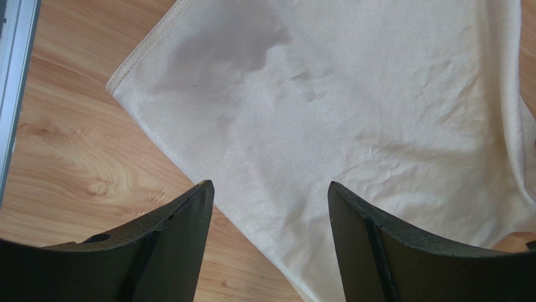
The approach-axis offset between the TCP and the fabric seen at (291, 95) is 11.9 cm.
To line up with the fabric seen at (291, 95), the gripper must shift right.
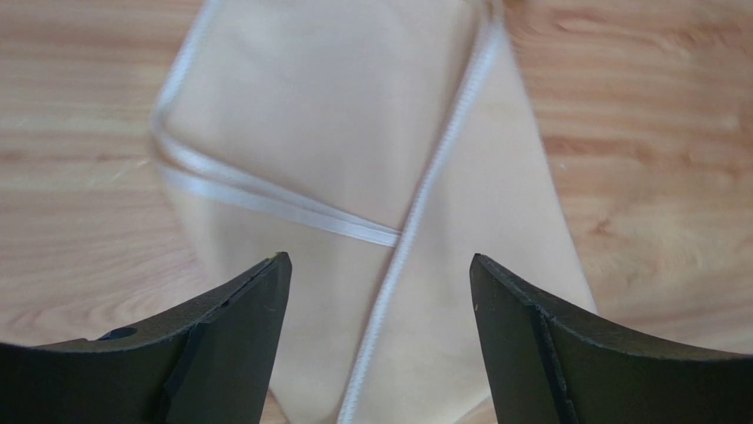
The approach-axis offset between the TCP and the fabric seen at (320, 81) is 12.7 cm.
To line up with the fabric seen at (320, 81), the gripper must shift left.
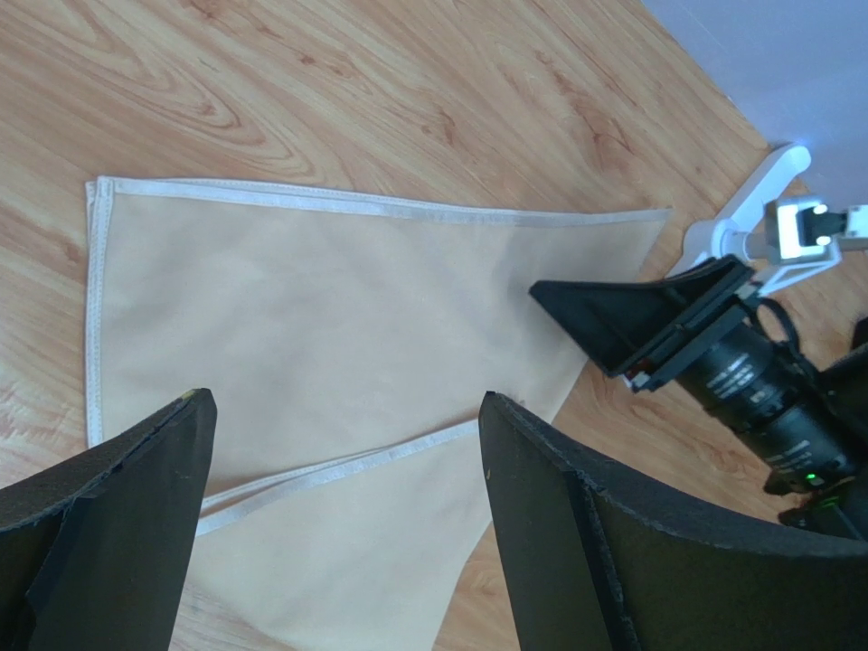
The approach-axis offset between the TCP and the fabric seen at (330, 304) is 17.3 cm.
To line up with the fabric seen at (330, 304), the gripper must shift left.
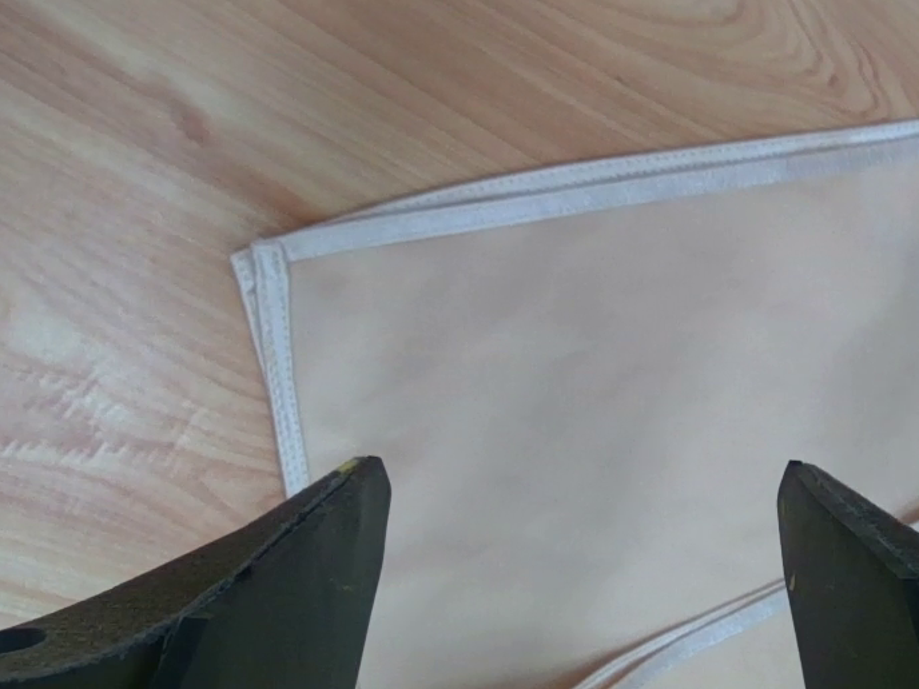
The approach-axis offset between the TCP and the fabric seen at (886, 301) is 15.4 cm.
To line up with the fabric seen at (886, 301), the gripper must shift right.
